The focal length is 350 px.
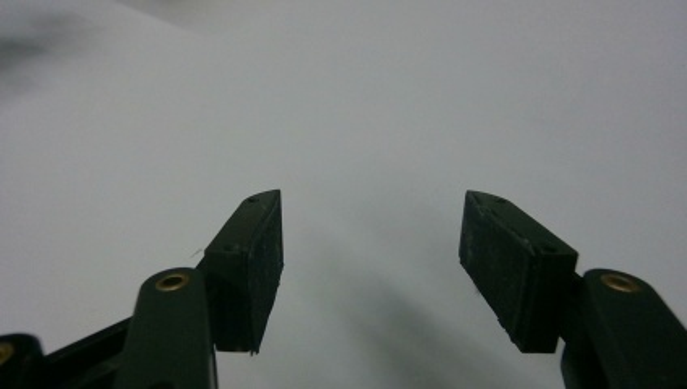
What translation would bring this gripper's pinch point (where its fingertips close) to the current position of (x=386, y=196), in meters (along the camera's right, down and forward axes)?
(0.011, -0.005, 0.048)

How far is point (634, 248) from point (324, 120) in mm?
150

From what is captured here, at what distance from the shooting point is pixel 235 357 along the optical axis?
126 millimetres

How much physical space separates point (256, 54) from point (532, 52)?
0.593ft

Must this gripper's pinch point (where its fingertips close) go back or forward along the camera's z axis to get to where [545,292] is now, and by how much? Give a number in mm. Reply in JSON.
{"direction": "back", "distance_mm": 42}

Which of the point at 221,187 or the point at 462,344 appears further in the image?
the point at 221,187

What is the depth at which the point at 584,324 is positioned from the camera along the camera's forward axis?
6.4 cm

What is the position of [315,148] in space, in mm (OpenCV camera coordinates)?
(-15, -24, 186)

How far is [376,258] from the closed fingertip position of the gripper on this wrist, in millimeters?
36

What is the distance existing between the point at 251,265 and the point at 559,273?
61 mm

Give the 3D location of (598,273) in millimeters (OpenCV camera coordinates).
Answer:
(50, 16, 69)

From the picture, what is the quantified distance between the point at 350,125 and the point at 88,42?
10.42 inches

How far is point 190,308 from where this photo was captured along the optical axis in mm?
60

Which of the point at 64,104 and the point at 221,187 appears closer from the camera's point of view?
the point at 221,187

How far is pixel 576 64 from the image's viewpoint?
7.79 inches

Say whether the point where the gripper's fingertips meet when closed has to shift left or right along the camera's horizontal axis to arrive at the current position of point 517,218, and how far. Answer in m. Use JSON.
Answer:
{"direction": "right", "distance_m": 0.032}

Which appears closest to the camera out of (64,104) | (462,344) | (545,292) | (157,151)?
(545,292)

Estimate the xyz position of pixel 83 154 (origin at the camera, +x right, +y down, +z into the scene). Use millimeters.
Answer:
(-155, -24, 209)

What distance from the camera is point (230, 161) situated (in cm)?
18.8

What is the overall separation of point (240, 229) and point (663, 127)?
19.4 cm

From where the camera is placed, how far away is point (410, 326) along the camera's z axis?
0.12 metres

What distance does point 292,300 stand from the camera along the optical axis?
0.447 feet

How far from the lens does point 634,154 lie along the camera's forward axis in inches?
6.10

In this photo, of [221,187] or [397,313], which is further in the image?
[221,187]

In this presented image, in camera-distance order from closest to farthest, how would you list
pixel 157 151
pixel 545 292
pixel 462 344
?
pixel 545 292
pixel 462 344
pixel 157 151

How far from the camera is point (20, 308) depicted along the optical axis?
151 mm

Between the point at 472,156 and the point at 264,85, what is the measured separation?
0.14m
